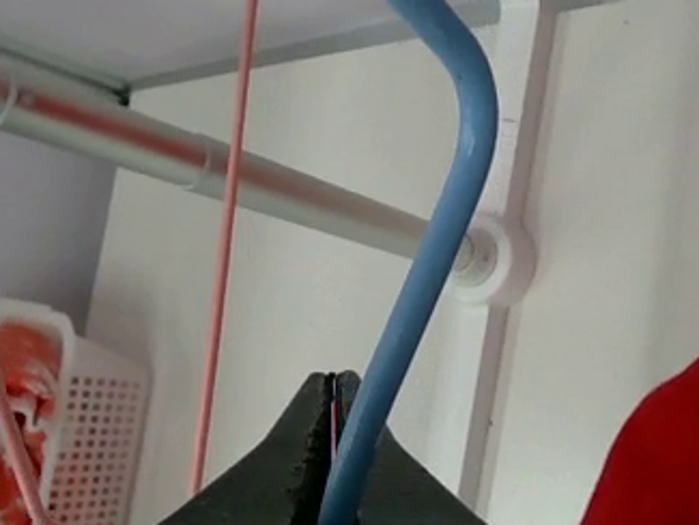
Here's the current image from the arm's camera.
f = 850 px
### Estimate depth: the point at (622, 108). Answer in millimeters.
approximately 489 mm

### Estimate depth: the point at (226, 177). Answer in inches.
approximately 13.4 in

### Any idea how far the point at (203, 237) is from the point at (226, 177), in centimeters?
approximately 43.2 cm

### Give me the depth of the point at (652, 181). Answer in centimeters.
approximately 46.6 cm

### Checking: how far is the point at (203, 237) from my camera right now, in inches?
approximately 30.1 in

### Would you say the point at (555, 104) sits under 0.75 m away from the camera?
yes

